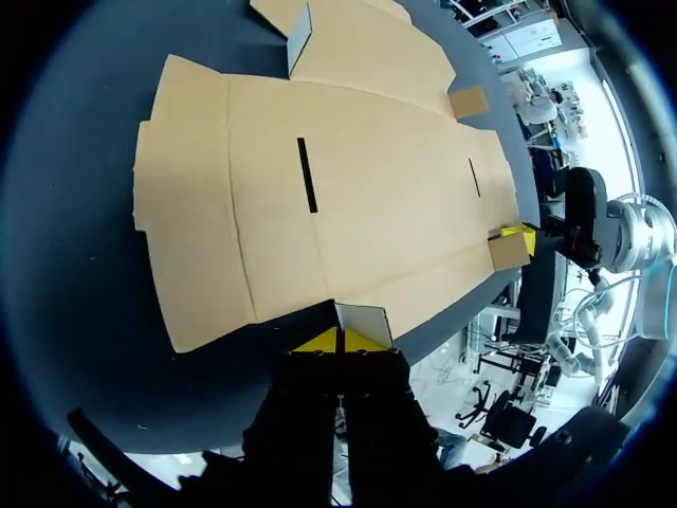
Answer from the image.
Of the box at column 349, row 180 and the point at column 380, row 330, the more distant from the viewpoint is the box at column 349, row 180.
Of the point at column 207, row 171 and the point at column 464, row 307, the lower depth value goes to the point at column 207, row 171.
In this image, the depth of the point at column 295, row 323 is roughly 11cm.
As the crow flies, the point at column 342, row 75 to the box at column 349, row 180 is 9cm.
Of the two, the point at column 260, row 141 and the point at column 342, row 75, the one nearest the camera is the point at column 260, row 141.
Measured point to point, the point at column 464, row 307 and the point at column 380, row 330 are 15cm apart.
